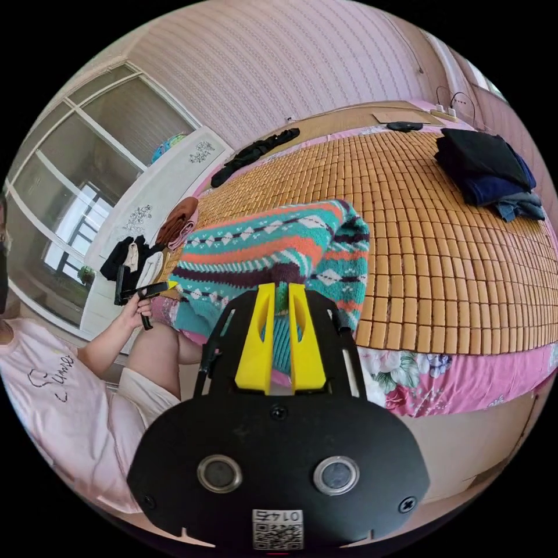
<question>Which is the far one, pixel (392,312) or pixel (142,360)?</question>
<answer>Looks like pixel (142,360).</answer>
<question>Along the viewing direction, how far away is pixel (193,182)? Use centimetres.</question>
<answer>Around 124 centimetres.</answer>
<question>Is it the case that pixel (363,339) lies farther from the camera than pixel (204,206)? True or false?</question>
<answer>false</answer>
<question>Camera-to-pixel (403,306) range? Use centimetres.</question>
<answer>Looks like 20 centimetres.</answer>
